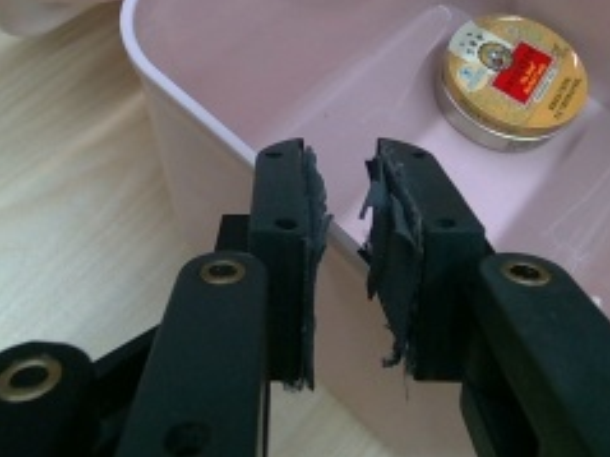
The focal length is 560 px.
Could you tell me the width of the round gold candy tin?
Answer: roughly 6.7 cm
